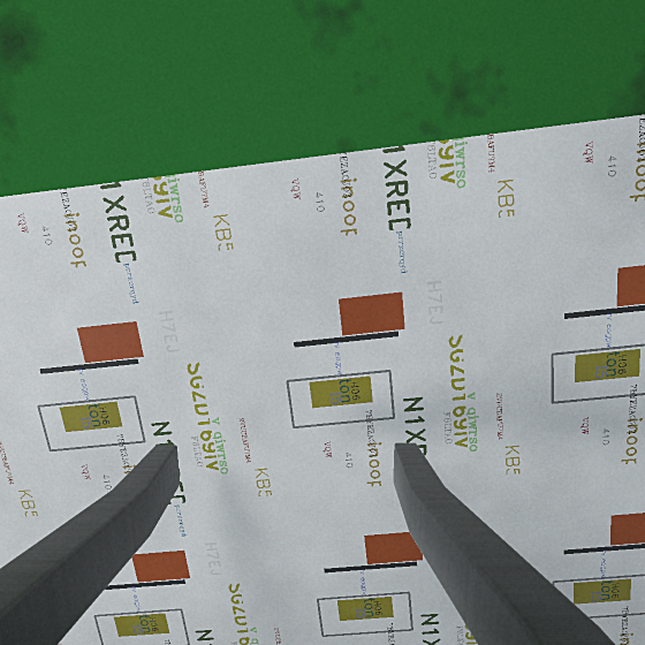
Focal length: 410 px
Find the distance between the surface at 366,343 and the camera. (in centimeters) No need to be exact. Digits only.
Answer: 14
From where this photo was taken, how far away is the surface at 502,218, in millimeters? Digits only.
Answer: 133
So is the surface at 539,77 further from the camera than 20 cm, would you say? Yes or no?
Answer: no
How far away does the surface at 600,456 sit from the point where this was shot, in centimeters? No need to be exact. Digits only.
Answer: 15
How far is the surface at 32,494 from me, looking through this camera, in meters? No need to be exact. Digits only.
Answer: 0.16
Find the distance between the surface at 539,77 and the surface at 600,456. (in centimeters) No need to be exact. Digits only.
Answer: 13
